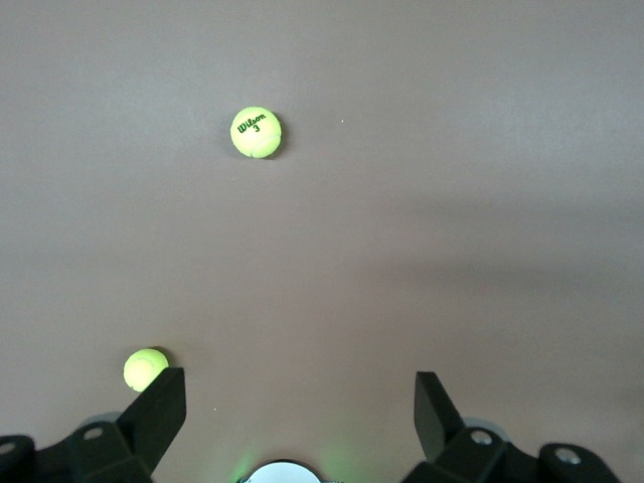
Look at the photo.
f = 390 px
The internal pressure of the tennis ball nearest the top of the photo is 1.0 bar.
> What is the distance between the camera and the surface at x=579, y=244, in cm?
60.4 cm
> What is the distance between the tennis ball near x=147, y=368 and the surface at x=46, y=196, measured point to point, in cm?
31.4 cm
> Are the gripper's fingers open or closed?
Open
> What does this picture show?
Two yellow-green tennis balls rest on a plain grey surface, with the black fingers of a gripper and part of a pale rounded object at the bottom edge.
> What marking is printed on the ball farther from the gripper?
"Wilson 3" in black
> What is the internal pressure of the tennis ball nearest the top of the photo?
Its internal pressure is 1.0 bar.
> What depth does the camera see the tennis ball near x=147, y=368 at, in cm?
61.5 cm
